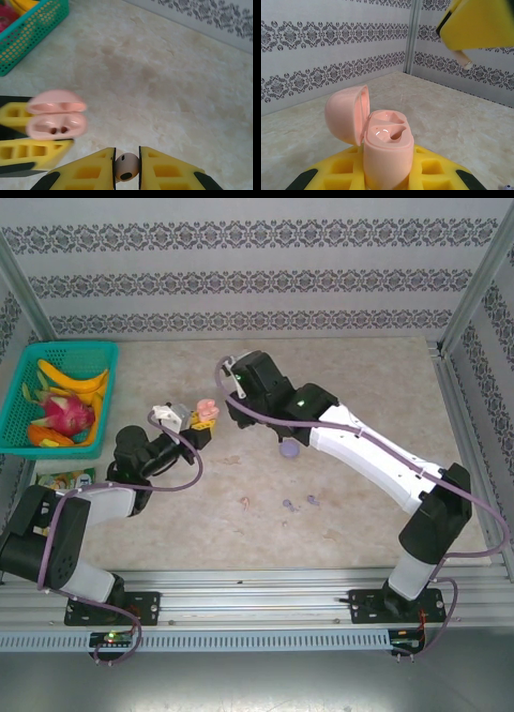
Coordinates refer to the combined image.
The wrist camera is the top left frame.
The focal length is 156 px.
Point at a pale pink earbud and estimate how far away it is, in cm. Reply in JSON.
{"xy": [126, 167], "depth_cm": 8.0}
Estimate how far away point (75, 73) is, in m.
0.408
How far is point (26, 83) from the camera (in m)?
0.393
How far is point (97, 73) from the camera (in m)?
0.409
